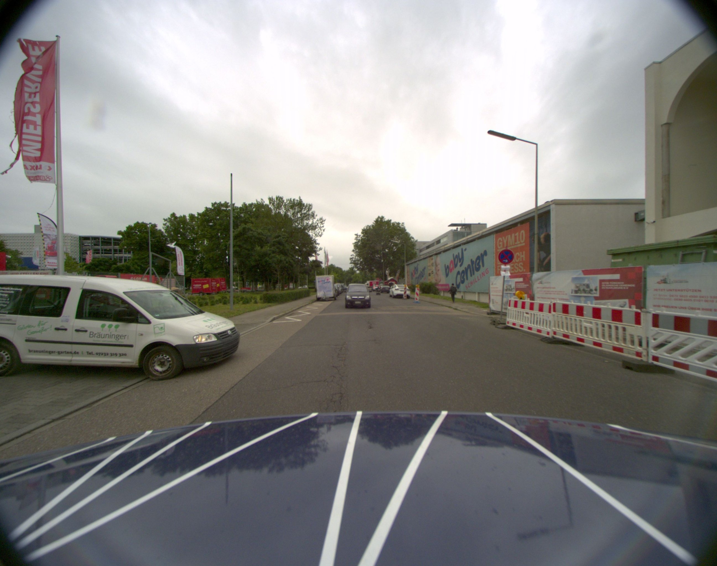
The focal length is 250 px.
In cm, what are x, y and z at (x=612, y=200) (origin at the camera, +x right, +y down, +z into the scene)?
(1749, -588, 1743)

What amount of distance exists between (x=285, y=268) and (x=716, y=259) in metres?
45.3

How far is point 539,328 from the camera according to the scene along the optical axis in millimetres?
7193

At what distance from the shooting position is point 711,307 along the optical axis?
20.6 ft

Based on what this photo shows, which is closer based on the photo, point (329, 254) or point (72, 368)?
point (72, 368)

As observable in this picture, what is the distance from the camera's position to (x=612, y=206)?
17369 millimetres

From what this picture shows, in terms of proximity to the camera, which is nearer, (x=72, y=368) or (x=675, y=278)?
(x=72, y=368)

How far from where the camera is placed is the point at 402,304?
66.0 ft

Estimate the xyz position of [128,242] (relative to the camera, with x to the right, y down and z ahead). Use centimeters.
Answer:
(-5837, -1082, 6351)

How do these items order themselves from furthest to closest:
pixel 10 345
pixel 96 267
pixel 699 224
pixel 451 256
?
pixel 96 267 > pixel 451 256 > pixel 699 224 > pixel 10 345

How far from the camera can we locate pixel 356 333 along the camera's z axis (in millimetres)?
8519

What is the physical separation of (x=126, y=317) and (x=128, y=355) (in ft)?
4.65

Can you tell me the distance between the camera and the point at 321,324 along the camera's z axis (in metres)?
10.7

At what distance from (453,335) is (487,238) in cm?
2252

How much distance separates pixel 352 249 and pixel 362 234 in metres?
5.94

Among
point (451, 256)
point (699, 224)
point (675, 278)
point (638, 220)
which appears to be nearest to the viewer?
point (675, 278)

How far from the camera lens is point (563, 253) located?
17302mm

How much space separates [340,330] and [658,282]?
28.2ft

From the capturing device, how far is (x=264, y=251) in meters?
37.3

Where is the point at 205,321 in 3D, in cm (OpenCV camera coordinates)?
(-359, 81, 584)

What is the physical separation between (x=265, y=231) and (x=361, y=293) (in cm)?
3193

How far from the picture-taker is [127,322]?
4.44 metres

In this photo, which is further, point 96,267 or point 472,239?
point 96,267
